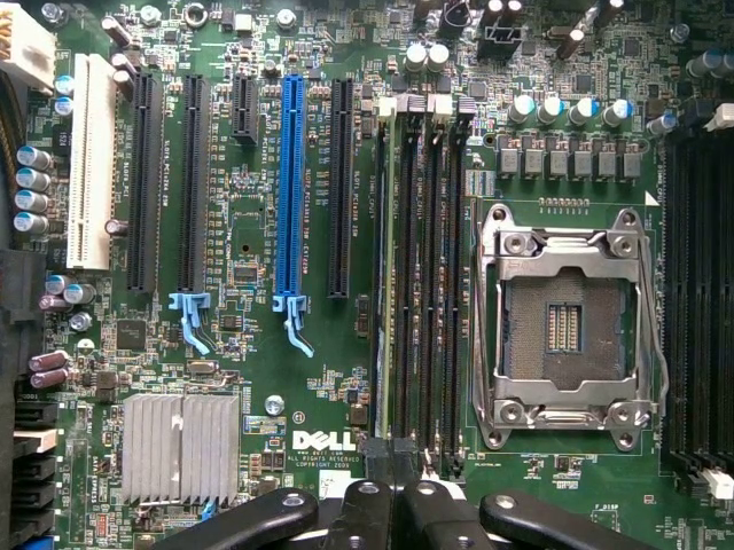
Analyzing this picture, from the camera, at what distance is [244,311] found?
0.631 ft

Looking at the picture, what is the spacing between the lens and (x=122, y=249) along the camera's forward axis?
19.2 cm

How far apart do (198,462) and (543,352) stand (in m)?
0.15

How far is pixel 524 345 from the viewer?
19.0 cm

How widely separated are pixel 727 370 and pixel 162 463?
0.791 ft

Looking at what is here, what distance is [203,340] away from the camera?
7.55 inches

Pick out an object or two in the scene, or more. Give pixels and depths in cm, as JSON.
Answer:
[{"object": "ram", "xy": [381, 276], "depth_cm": 19.0}, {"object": "silver heatsink", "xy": [180, 448], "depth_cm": 18.5}]

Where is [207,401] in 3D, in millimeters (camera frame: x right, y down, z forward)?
(-66, 50, 186)

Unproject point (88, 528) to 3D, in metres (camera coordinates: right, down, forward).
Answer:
(-0.118, 0.106, 0.189)

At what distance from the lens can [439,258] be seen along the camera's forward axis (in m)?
0.19

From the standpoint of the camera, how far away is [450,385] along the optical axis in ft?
0.62

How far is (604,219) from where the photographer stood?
0.639 ft

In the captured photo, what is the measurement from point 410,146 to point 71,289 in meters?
0.15

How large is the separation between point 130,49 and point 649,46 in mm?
228

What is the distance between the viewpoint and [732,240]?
19.3cm
